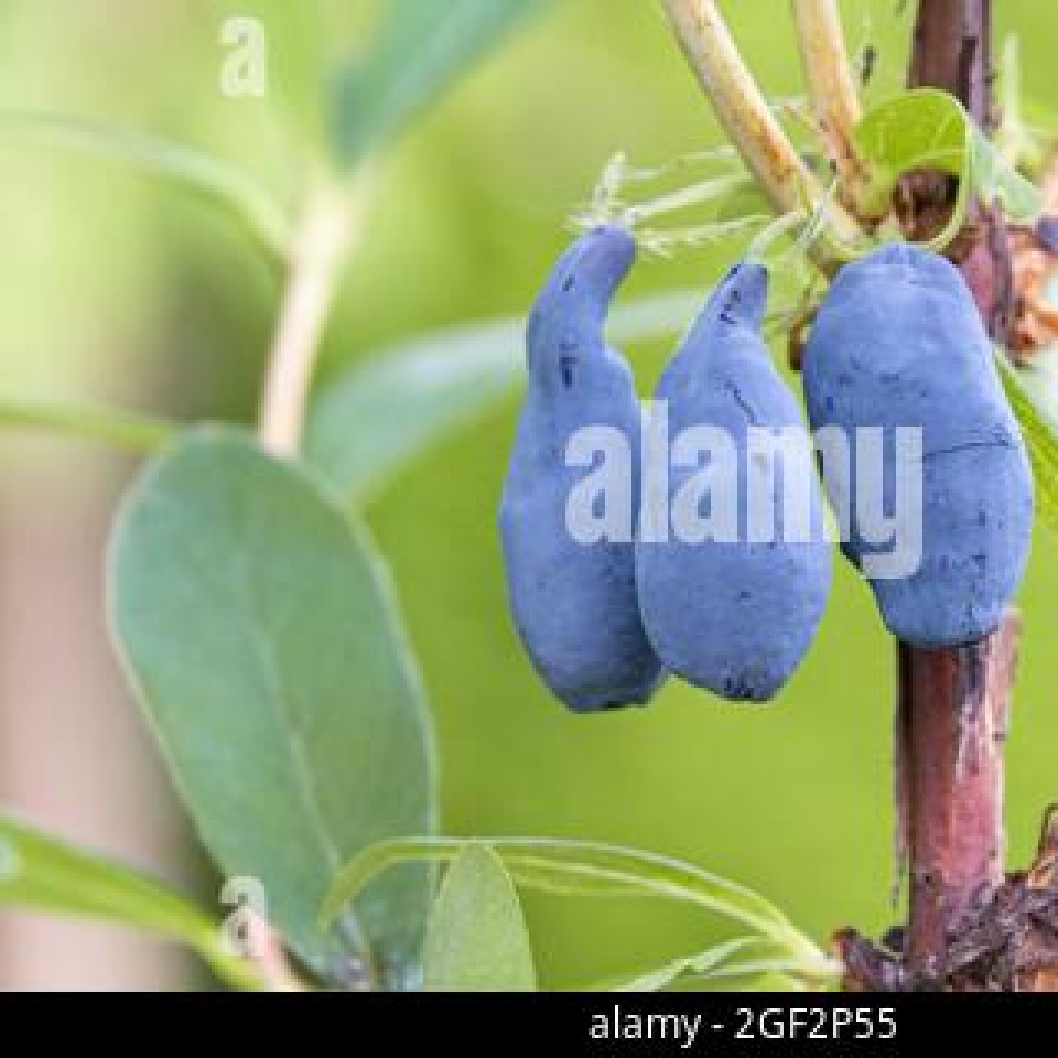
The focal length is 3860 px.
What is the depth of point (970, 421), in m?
0.15
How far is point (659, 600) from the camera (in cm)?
15.3
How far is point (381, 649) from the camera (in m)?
0.20
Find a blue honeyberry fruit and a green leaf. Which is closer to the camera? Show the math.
Blue honeyberry fruit: at (540, 490), depth: about 16.0 cm
Green leaf: at (276, 689), depth: about 20.7 cm
Comparison: 16.0 < 20.7
Closer: blue honeyberry fruit
